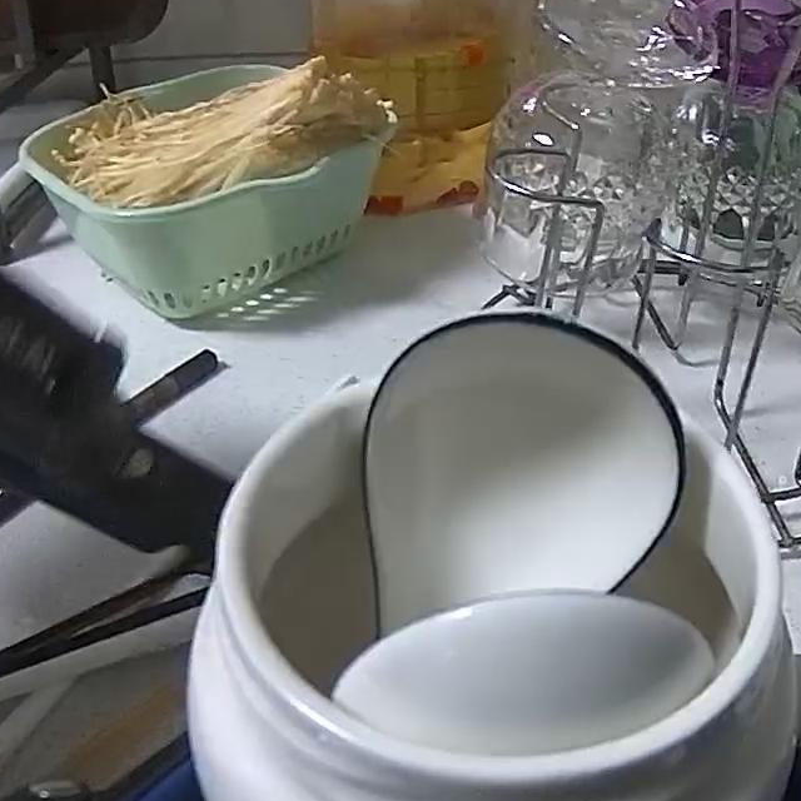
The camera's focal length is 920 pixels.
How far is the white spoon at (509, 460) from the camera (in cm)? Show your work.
Physical span ≈ 4.2 cm
Endpoints: (364, 489), (681, 427)
Span in the image = √((681 − 364)² + (489 − 427)²) = 323 px
Depth = focal length × physical span ÷ span in the image = 920 × 4.2 ÷ 323 = 12.0 cm
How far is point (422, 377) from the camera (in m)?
0.12
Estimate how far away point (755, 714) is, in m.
0.10
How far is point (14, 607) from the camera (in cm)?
24.8
